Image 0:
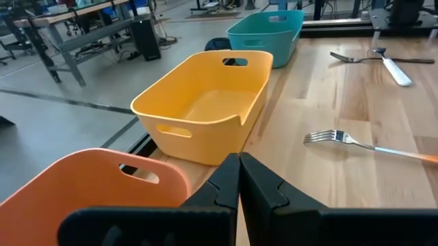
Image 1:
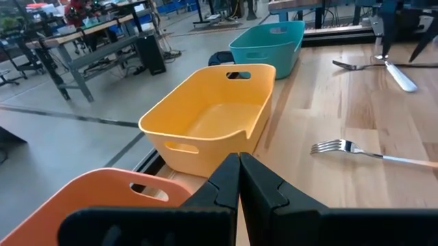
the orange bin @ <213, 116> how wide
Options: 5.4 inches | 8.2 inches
8.2 inches
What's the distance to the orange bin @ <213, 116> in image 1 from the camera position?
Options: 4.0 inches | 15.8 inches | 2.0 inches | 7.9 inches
15.8 inches
